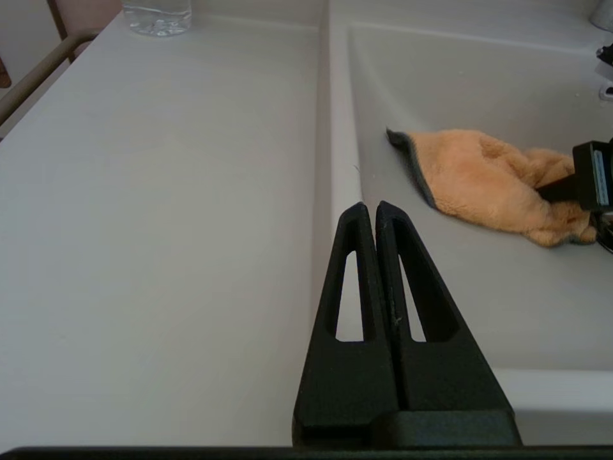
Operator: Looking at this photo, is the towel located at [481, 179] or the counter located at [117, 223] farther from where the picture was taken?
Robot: The towel
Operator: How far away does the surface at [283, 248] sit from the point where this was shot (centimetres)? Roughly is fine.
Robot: 26 centimeters
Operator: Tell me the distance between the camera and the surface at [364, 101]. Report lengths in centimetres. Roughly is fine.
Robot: 38 centimeters
